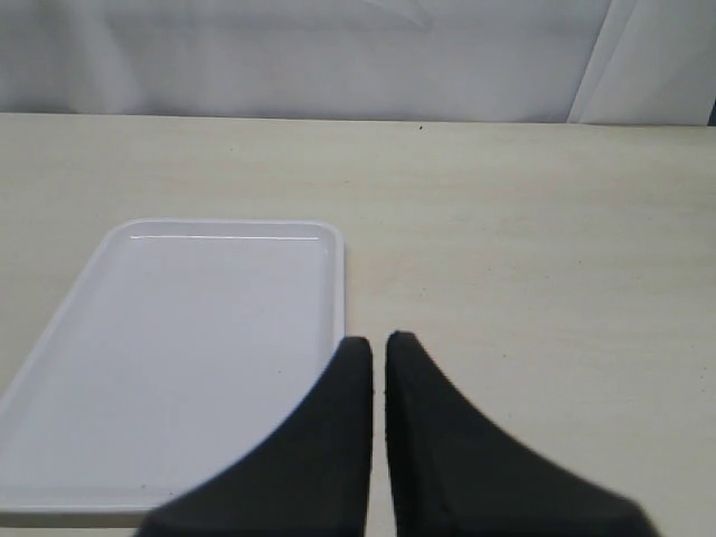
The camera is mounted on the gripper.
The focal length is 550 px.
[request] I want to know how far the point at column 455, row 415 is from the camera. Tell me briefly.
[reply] Close to 8.0 cm.
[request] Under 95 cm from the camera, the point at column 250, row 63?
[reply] yes
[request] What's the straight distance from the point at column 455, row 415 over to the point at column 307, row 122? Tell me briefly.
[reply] Estimated: 52.4 cm.
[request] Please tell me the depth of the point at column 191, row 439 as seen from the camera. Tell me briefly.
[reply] 26.2 cm, roughly.
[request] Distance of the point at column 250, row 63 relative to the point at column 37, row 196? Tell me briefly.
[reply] Close to 23.4 cm.
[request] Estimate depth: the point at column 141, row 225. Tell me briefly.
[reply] Roughly 39.5 cm.
